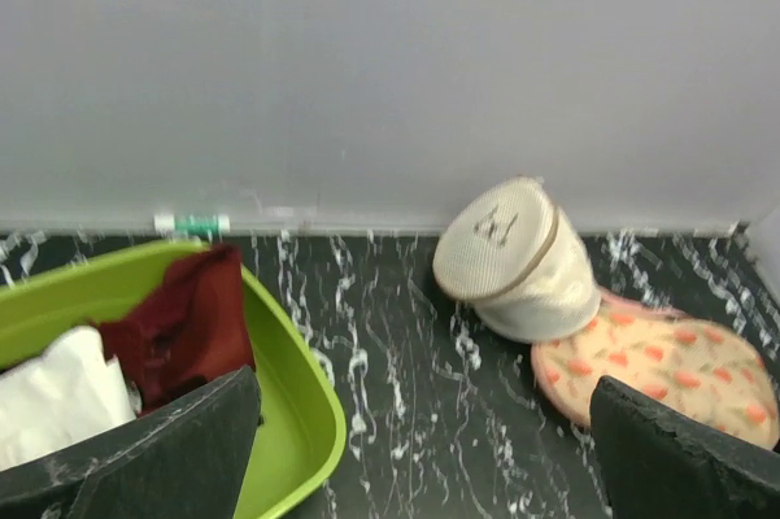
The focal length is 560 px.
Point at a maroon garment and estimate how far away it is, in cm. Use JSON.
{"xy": [177, 343], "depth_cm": 47.7}
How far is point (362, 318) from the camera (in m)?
0.630
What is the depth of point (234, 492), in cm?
13.2
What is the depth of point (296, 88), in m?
0.556
